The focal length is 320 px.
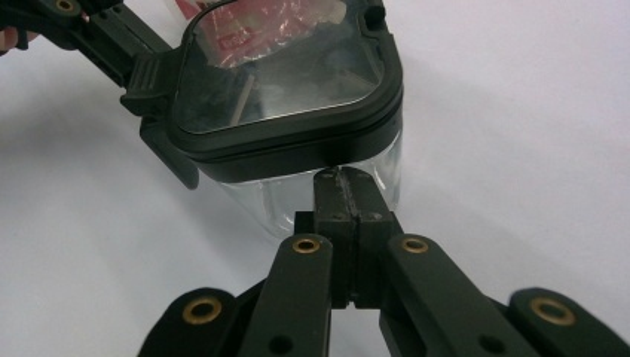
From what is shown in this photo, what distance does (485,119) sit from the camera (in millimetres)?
176

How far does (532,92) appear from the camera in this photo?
0.580 feet

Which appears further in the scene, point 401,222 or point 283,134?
point 401,222

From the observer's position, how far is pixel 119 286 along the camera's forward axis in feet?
0.580

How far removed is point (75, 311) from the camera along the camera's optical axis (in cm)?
17.5

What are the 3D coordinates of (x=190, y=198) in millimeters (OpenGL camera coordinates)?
(-74, -12, -193)

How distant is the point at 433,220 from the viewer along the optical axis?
0.156 metres

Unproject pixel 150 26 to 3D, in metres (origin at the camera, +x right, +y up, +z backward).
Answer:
(-0.149, 0.139, -0.293)

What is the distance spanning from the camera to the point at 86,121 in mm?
249

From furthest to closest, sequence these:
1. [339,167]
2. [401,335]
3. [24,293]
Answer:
[24,293] > [339,167] > [401,335]

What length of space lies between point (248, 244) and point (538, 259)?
5.32 inches

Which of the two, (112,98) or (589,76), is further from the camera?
(112,98)

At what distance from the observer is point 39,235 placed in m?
0.207

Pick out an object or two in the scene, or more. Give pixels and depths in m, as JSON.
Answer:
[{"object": "latch", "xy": [152, 82], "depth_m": 0.125}]

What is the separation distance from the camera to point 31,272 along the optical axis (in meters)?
0.194

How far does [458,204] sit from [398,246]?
100 millimetres

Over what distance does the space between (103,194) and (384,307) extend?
0.207 meters

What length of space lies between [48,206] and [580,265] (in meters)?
0.303
